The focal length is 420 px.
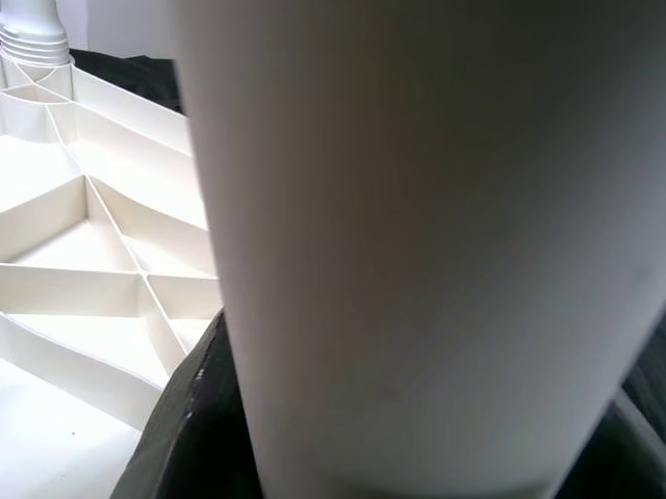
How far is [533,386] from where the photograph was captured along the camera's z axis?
0.173ft

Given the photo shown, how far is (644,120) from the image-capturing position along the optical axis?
3.8cm

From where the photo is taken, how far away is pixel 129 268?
8.76 inches

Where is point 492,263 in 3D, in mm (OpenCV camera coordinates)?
(17, 2, 44)

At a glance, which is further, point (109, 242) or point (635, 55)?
point (109, 242)

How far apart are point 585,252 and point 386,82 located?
0.092ft

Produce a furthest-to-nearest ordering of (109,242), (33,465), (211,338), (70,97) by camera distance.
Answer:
(70,97), (109,242), (33,465), (211,338)

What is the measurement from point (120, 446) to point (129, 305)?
0.240ft

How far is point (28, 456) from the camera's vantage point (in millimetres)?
145

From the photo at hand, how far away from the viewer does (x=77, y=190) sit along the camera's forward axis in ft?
0.825

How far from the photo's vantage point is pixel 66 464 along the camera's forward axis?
148mm

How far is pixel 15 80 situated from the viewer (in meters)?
0.307

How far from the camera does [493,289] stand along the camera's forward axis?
4.5 centimetres

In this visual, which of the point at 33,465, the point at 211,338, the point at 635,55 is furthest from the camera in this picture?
the point at 33,465

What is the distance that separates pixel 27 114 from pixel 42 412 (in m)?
0.246

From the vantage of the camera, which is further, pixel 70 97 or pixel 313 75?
pixel 70 97

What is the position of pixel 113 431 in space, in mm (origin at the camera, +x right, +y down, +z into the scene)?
(-88, 75, 165)

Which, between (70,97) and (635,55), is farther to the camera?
(70,97)

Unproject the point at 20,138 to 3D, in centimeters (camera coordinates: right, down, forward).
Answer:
(-22.4, -7.5, 29.5)

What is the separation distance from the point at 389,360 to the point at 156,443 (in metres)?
0.034

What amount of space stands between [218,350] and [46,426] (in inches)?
5.48

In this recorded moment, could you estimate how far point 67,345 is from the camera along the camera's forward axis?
16.9 cm

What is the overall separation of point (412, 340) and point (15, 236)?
24.7cm
